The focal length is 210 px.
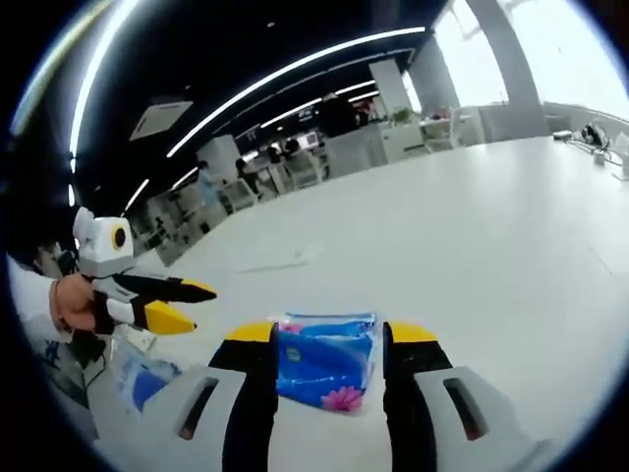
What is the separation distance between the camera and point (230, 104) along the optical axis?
11.349ft

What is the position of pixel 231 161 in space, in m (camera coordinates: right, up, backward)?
(-2.360, 1.675, -4.639)

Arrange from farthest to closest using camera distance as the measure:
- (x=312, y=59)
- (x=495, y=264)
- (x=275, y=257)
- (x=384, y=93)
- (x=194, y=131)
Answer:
(x=384, y=93) → (x=194, y=131) → (x=312, y=59) → (x=275, y=257) → (x=495, y=264)

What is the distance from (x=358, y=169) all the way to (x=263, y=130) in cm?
246.1

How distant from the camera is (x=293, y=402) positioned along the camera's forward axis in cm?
14.4

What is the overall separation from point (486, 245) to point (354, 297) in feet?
0.650

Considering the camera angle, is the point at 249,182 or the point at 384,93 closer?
the point at 249,182

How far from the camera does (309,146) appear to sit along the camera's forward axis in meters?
3.253

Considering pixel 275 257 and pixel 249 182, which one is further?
pixel 249 182

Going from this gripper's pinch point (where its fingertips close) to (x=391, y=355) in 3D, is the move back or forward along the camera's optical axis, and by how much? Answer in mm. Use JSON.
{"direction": "back", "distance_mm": 58}

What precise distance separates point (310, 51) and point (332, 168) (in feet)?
9.813

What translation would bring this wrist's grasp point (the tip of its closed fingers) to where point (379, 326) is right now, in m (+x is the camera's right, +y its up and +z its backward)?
(0.045, -0.048, -0.070)

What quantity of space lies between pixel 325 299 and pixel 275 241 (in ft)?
0.933

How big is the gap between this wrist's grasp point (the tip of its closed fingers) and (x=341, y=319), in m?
0.110

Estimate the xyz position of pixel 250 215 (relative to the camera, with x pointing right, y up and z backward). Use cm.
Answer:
(-34.9, 6.0, -91.6)

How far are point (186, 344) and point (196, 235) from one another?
191.16 inches

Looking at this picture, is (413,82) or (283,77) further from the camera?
(413,82)

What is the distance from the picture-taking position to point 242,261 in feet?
1.590

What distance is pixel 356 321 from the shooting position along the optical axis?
21.1cm

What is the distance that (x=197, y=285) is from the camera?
0.210 m

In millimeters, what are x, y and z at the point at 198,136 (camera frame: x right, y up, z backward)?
(-3236, 2343, -4166)

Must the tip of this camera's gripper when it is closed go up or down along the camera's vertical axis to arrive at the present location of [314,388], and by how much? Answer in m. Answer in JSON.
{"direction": "down", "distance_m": 0.091}

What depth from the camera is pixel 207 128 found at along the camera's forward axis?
4.190 meters

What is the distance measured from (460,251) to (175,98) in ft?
11.832

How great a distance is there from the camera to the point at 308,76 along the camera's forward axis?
13.212 ft

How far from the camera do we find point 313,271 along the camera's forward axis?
0.337 m

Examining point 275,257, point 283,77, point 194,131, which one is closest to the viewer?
point 275,257
